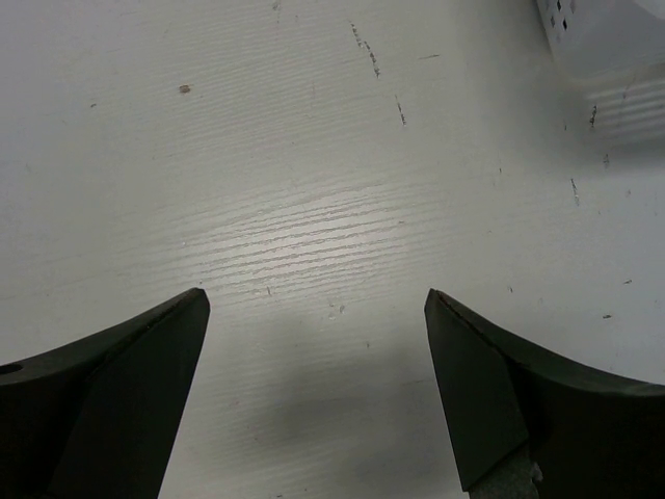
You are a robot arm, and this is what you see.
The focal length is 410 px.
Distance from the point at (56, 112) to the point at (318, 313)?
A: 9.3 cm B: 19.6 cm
B
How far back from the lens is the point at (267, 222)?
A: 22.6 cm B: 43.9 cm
A
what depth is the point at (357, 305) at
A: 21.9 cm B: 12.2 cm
A
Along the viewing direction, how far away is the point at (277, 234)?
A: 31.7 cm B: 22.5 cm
B
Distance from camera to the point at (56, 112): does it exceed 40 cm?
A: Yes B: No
B
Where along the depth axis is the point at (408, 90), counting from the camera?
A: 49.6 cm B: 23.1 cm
B
